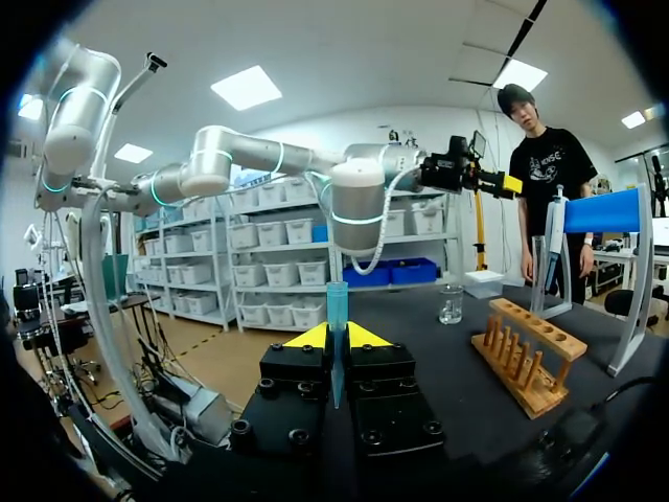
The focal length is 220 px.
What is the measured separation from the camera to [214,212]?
2262 mm

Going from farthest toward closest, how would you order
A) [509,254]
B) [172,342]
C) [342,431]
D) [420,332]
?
[509,254] > [172,342] > [420,332] > [342,431]

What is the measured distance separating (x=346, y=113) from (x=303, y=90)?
681 mm

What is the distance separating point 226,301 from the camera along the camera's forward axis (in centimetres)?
245.6

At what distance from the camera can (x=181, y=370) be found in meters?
1.224

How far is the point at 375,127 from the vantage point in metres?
2.424

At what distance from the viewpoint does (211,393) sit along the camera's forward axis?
0.696 m

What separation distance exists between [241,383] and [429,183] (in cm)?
167.2

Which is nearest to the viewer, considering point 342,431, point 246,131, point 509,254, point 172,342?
point 342,431

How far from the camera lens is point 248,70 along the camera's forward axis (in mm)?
1461

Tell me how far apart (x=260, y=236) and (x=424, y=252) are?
1809mm

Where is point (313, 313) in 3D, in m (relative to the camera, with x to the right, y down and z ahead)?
(-0.246, 0.653, 2.017)

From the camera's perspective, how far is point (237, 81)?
1.569 metres

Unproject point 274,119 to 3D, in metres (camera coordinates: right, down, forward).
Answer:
(-0.871, -1.679, 2.548)

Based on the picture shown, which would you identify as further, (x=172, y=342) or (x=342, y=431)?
(x=172, y=342)

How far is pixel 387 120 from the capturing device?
2.397m

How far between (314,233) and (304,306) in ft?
2.396

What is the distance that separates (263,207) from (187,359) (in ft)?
5.612

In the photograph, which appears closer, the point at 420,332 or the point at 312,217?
the point at 420,332

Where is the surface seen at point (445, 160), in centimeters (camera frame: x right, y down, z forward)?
(19.4, -15.2, 34.8)

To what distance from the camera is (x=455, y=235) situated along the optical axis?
1.838m

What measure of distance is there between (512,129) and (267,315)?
13.211ft

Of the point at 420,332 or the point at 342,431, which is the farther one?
the point at 420,332
